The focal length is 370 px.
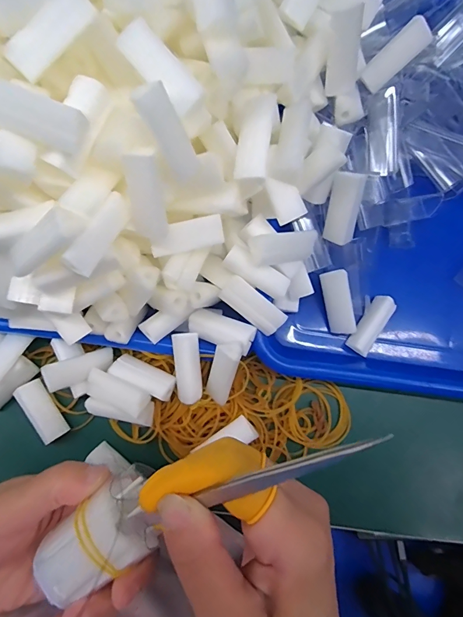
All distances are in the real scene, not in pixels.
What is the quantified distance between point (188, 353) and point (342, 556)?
413 millimetres

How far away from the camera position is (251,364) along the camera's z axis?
0.28m

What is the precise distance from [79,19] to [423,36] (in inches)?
8.30

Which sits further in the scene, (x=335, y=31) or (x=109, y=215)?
(x=335, y=31)

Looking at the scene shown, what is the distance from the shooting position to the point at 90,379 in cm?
26.2

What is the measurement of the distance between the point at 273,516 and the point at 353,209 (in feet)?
0.62

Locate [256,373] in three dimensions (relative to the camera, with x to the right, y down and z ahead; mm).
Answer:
(19, 49, 280)

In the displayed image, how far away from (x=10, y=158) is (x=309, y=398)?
24.4cm

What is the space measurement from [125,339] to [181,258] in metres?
0.07

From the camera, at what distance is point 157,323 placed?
0.26 m

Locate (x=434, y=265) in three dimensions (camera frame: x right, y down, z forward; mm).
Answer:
(163, -34, 300)

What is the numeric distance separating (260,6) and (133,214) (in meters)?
0.13

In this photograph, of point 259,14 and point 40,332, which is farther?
point 40,332

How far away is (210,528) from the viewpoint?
147 mm

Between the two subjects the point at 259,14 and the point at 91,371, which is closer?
the point at 259,14

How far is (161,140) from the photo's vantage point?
0.19 m

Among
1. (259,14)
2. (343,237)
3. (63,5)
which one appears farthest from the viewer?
(343,237)

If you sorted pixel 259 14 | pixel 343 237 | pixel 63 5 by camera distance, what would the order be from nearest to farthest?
1. pixel 63 5
2. pixel 259 14
3. pixel 343 237

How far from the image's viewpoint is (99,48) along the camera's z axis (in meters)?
0.20

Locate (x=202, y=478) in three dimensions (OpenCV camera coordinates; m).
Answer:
(-0.012, 0.069, 0.151)

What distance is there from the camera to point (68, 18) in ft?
0.56

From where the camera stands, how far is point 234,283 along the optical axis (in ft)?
0.81

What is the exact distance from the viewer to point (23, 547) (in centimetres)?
19.6
